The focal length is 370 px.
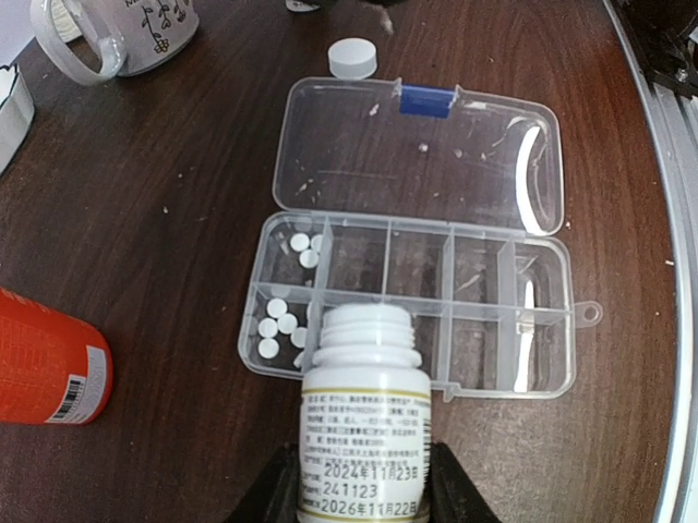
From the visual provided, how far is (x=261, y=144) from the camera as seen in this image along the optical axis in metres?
0.18

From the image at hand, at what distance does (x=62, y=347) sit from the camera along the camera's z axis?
11.1cm

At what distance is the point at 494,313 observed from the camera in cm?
13.7

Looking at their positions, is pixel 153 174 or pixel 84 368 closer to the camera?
pixel 84 368

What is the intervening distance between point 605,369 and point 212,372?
0.17 m

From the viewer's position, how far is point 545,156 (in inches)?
6.70

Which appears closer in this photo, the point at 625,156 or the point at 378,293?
the point at 378,293

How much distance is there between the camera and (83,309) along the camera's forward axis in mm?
156

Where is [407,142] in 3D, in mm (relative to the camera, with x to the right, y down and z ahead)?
(25, -67, 179)

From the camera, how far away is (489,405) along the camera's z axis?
5.27 inches

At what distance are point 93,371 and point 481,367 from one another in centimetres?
16.4

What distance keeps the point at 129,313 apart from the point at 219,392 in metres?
0.06

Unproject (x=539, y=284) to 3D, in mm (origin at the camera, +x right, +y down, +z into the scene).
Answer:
(77, 5, 144)

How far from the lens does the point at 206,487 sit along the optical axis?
12.6 cm

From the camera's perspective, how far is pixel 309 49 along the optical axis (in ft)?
0.70

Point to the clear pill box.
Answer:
(545, 327)

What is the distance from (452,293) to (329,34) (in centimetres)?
20.1

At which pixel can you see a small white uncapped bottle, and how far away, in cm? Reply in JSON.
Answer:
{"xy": [366, 424], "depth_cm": 7.4}

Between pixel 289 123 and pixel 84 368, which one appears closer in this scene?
pixel 84 368
